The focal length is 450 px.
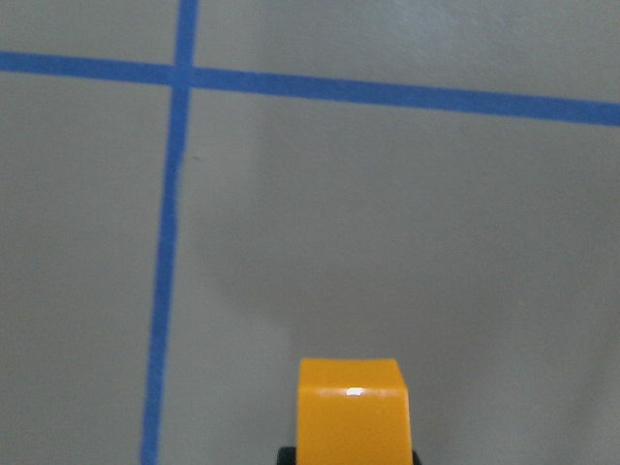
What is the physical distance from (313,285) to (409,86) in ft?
0.34

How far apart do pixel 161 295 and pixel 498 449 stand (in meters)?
0.18

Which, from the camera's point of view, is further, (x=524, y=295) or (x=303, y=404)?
(x=524, y=295)

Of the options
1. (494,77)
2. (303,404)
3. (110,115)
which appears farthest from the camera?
(110,115)

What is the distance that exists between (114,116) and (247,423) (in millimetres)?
166

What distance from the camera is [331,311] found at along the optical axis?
21.5 centimetres

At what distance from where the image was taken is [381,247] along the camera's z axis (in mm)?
211

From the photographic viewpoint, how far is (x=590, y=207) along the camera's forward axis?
0.20m

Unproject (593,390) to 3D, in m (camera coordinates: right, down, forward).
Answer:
(0.129, 0.073, 0.204)

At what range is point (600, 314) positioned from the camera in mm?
202

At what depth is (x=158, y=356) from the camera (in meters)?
0.23

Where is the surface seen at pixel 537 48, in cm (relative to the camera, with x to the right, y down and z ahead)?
(10.0, -8.1, 19.8)

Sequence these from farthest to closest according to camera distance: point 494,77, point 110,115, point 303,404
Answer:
point 110,115
point 494,77
point 303,404

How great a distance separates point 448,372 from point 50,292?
202mm

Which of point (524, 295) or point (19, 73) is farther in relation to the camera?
point (19, 73)

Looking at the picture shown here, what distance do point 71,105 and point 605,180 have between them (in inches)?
10.05

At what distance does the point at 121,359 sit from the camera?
22.8 centimetres

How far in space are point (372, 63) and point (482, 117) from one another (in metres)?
0.06

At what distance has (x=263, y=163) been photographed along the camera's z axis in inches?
8.45

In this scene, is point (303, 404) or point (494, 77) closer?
point (303, 404)

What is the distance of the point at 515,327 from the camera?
8.12 inches

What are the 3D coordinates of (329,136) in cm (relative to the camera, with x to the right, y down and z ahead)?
(0.9, -4.5, 21.0)

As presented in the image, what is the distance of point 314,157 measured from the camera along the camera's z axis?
0.695ft
